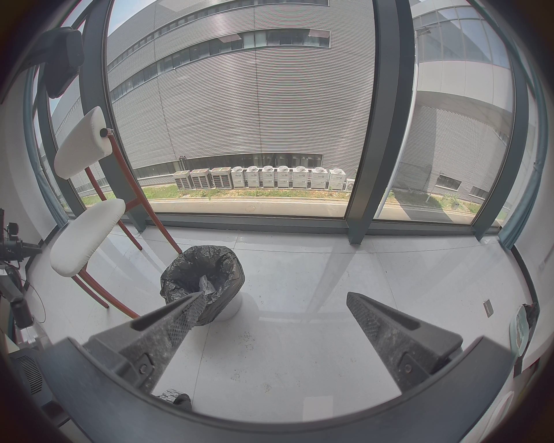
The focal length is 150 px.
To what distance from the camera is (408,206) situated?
76.9 cm

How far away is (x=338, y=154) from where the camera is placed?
2.092 ft

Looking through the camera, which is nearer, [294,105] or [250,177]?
[294,105]

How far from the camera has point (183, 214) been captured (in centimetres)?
96.3

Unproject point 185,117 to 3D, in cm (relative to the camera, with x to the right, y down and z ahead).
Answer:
(-43.5, -50.5, 55.2)

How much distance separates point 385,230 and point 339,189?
41.0cm

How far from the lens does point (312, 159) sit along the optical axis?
0.667m

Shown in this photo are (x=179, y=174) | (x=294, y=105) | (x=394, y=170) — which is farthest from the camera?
(x=179, y=174)

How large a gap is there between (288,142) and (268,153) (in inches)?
4.23

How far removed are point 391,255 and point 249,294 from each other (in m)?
0.780

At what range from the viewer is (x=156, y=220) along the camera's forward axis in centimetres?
55.7

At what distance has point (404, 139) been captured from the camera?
528 mm

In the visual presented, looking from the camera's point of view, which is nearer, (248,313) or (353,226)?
(248,313)

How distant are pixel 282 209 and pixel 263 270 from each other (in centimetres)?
37.1

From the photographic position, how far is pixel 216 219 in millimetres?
909

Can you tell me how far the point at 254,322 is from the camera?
50.7 cm

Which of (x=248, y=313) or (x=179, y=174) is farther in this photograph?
(x=179, y=174)

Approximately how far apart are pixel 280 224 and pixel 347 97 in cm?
70.8

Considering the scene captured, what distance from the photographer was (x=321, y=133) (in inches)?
22.93

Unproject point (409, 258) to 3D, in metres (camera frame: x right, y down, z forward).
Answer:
(0.775, 0.208, 0.673)

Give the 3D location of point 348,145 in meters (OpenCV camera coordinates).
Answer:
(0.334, -0.359, 0.601)

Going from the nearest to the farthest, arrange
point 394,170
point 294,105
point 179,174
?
point 294,105 < point 394,170 < point 179,174

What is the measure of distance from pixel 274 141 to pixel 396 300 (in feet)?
3.015
